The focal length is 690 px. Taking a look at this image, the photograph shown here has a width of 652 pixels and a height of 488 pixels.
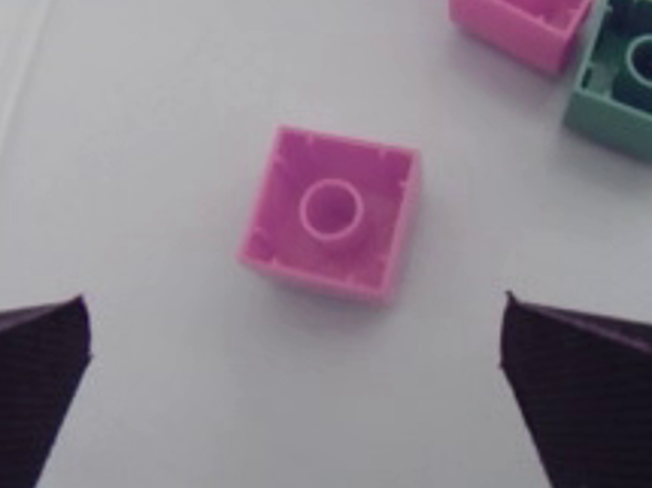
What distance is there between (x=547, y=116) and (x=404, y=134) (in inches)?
1.40

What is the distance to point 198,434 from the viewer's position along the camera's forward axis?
0.514ft

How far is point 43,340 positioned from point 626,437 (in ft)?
0.255

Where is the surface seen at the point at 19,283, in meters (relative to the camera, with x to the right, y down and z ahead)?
(-0.083, 0.013, 0.174)

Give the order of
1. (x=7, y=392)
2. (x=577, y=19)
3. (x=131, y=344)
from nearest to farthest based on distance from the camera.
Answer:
(x=7, y=392) < (x=577, y=19) < (x=131, y=344)

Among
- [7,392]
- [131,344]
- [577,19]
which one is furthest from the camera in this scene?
[131,344]

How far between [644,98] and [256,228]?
9.1cm

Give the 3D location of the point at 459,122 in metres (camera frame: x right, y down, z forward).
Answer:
(0.033, -0.029, 0.163)

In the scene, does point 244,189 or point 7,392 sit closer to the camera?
point 7,392

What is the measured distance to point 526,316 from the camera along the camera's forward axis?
0.105 m

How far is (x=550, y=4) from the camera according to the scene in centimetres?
14.9

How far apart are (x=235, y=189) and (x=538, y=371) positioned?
0.094 meters

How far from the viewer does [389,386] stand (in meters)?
0.152

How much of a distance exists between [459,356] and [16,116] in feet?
0.462

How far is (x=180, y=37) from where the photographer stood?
18.3 centimetres

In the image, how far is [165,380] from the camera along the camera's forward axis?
0.529 ft

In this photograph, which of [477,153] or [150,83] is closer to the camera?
[477,153]

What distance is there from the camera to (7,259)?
17.6cm

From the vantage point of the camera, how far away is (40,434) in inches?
3.54

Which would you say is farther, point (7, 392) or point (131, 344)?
point (131, 344)

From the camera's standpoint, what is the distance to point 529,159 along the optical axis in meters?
0.158

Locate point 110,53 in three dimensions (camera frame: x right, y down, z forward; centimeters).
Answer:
(-6.2, -5.4, 18.6)

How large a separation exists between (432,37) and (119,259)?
9.8 cm
